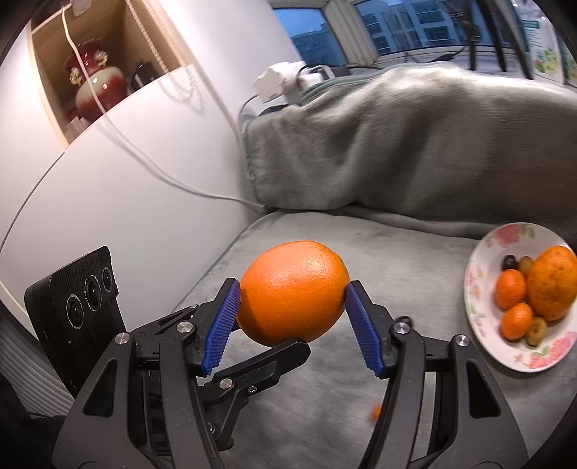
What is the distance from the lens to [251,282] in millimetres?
118

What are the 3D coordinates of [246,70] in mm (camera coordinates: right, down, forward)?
(-103, -368, 416)

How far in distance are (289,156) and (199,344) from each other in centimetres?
35.3

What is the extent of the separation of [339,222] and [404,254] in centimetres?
13.5

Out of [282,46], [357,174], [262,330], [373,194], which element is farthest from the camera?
[282,46]

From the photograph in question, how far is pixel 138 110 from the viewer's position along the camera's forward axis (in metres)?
0.30

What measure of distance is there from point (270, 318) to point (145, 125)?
0.41 meters

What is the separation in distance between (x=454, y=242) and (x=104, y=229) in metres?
0.55

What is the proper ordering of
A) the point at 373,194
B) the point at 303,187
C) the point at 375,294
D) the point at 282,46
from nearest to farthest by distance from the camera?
the point at 375,294
the point at 373,194
the point at 303,187
the point at 282,46

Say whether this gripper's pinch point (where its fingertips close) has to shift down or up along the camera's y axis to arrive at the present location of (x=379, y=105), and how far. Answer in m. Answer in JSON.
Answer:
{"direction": "up", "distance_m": 0.175}

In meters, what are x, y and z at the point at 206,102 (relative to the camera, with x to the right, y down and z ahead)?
(-0.175, -0.261, 0.387)

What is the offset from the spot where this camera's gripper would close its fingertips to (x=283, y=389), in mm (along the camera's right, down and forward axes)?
(-9, 144, 71)

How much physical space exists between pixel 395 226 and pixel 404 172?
8.9 centimetres

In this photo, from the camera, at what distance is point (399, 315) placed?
0.21 meters

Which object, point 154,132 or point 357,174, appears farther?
point 154,132

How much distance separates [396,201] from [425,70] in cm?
19.4

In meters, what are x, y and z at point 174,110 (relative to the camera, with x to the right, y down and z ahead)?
(-0.228, -0.230, 0.347)

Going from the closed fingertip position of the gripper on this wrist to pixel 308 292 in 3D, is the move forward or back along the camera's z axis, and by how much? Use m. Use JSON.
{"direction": "back", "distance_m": 0.021}

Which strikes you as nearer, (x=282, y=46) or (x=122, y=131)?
(x=122, y=131)

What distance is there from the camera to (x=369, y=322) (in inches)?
3.03

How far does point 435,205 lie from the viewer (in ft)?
0.82

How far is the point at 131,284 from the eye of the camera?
1.125ft

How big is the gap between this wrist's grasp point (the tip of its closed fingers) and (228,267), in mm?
322

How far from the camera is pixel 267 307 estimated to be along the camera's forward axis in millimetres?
110

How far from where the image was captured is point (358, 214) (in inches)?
14.10

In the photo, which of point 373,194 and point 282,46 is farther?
point 282,46

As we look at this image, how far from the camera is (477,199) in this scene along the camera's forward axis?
0.19 meters
